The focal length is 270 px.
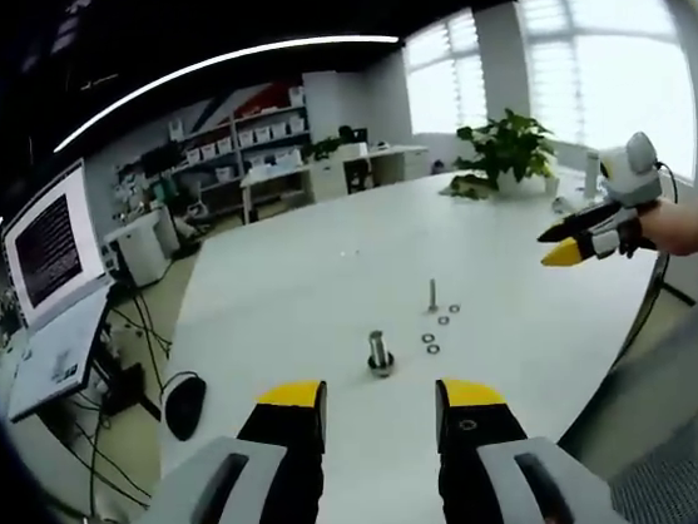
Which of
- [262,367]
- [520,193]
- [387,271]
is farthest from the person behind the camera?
[520,193]

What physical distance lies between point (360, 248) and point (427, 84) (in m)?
3.93

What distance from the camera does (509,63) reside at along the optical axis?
1811 mm

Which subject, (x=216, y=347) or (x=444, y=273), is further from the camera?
(x=444, y=273)

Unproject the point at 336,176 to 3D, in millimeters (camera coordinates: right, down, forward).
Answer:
(-161, -1016, 3039)

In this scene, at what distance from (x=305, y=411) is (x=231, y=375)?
36.3 cm

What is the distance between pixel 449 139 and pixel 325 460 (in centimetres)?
402.1

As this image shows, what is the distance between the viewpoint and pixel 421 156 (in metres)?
3.21

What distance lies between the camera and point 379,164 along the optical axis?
3.87m

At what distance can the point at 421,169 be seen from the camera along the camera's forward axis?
3295 millimetres

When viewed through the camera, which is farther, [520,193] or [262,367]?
[520,193]

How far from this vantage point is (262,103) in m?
4.62

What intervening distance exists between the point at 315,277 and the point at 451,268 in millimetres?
303

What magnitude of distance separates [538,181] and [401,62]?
161.15 inches

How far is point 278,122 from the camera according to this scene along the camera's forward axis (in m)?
4.74

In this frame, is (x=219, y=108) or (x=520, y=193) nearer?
(x=520, y=193)

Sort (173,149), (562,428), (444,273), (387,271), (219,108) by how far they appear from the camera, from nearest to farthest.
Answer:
(562,428), (444,273), (387,271), (173,149), (219,108)

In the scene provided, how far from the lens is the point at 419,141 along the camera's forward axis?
4.02 m

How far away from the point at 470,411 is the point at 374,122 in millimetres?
6012

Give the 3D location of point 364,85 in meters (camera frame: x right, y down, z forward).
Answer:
(0.234, -3.941, 5.000)

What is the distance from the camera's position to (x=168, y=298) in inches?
93.00

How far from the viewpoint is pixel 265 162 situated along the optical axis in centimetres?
487.4

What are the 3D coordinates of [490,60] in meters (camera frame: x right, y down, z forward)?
(1.508, -2.291, 2.017)
